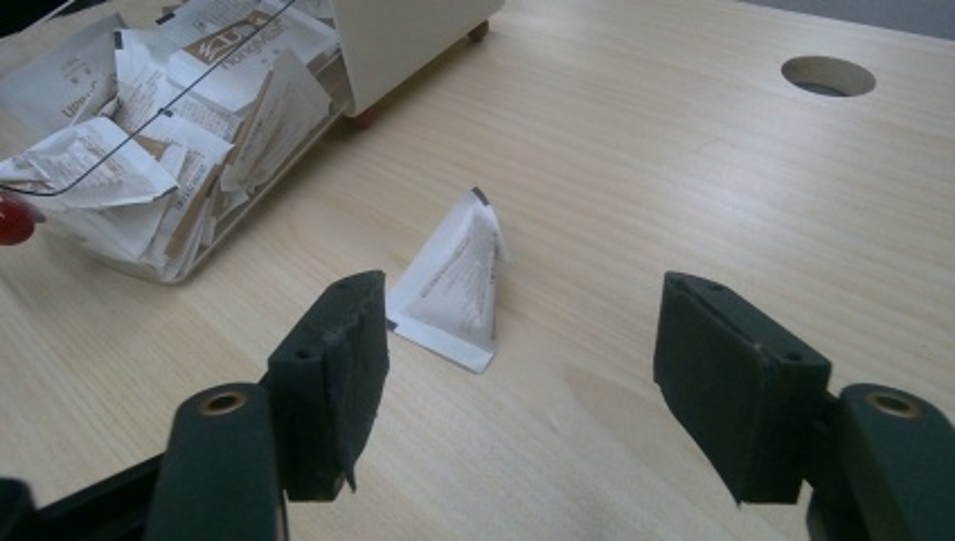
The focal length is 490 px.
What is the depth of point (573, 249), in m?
0.21
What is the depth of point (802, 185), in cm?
22.8
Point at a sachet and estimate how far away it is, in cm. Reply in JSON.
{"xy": [456, 280], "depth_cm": 18.8}
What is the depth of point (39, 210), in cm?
19.1
